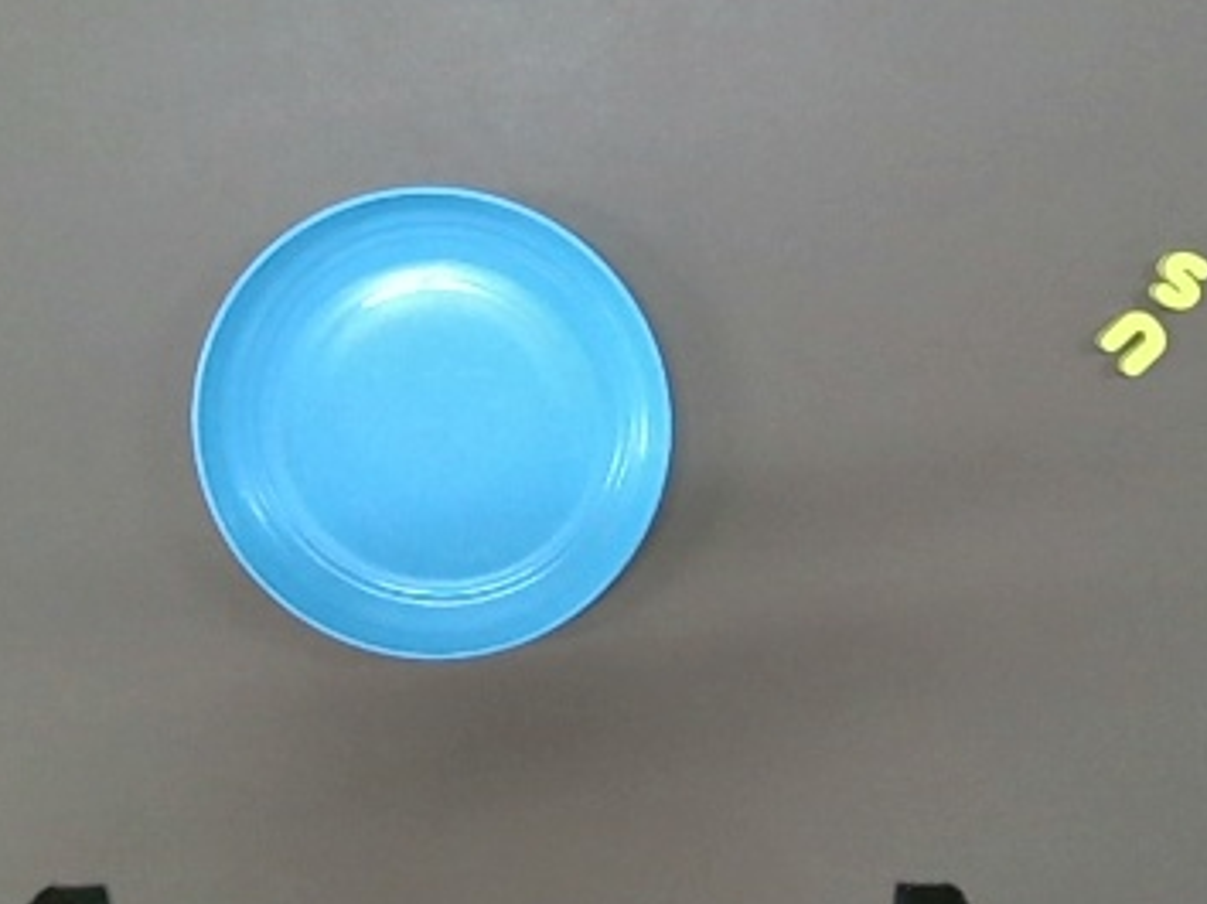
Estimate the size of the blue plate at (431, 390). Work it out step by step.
Real size ≈ 19.7 cm
Opposite edges: (192, 423), (669, 423)
Size in the image = 669 - 192 = 477 px
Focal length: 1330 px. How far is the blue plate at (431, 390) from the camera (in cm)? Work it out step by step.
Distance = focal length · real size / size in the image = 1330 · 19.7 / 477 = 54.9 cm
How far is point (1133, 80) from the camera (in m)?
0.554
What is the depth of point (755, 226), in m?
0.559
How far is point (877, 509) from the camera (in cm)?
57.7
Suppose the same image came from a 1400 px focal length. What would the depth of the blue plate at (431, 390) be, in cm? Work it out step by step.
Distance = focal length · real size / size in the image = 1400 · 19.7 / 477 = 57.8 cm
